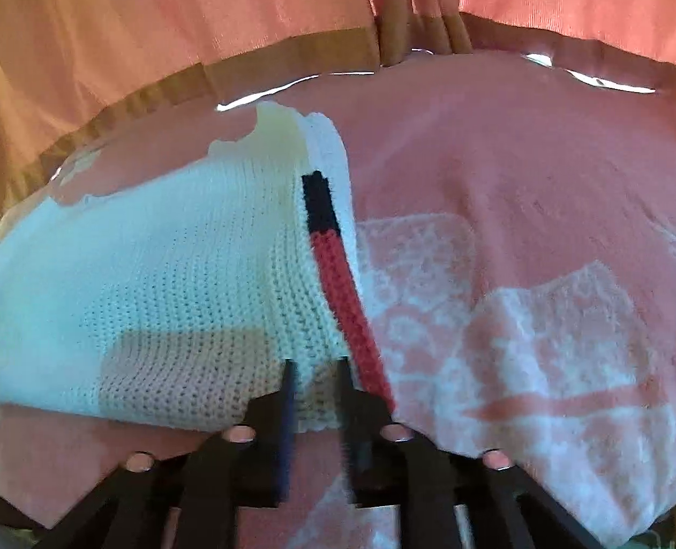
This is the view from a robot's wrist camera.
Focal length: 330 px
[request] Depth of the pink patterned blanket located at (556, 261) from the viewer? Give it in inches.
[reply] Depth: 6.5 in.
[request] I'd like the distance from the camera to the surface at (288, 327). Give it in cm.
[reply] Maybe 13.3 cm.
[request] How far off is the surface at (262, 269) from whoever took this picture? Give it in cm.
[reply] 15.3 cm, roughly.
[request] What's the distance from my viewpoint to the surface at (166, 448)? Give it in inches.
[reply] It's 5.4 in away.
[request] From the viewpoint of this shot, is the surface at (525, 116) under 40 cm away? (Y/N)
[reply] Y.
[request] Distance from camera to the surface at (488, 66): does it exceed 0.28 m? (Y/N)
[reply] Y.
